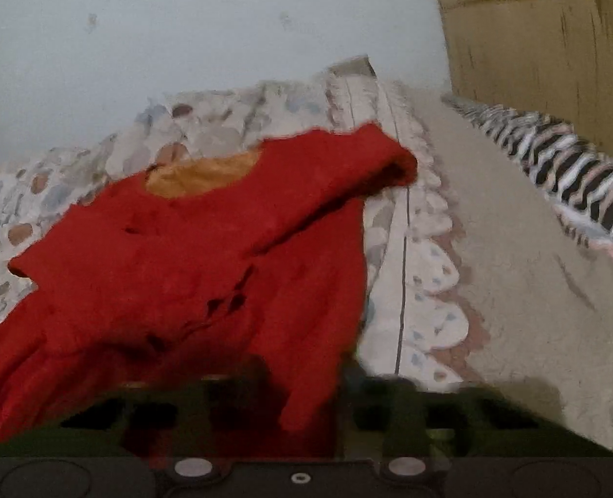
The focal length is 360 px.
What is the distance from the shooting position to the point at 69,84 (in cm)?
124.4

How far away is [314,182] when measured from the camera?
0.309 metres

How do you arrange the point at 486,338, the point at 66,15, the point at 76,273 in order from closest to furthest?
the point at 486,338
the point at 76,273
the point at 66,15

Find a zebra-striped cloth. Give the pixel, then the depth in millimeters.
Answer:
(589,182), 332 millimeters

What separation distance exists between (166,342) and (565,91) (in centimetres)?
91.0

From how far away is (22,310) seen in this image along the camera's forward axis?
0.878 feet

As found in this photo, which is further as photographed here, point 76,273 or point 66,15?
point 66,15

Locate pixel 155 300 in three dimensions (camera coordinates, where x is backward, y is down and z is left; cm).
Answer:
(-22.1, 3.2, 9.8)

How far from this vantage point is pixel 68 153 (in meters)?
0.590

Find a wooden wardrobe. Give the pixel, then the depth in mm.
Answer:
(564, 61), 586 mm

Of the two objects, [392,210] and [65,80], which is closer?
[392,210]

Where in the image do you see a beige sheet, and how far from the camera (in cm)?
[515, 305], 16.9 cm

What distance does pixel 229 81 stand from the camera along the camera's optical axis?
51.39 inches

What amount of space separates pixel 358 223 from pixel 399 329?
0.380 ft

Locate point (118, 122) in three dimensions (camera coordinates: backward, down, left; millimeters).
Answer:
(-1354, -558, 803)

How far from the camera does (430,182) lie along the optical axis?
12.89 inches

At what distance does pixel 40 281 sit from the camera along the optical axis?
284 mm

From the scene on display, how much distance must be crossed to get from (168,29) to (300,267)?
55.96 inches

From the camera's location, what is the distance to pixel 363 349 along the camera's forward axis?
6.63 inches

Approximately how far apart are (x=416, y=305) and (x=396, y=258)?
4.9 centimetres

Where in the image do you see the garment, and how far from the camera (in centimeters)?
(180, 271), 23.8 centimeters
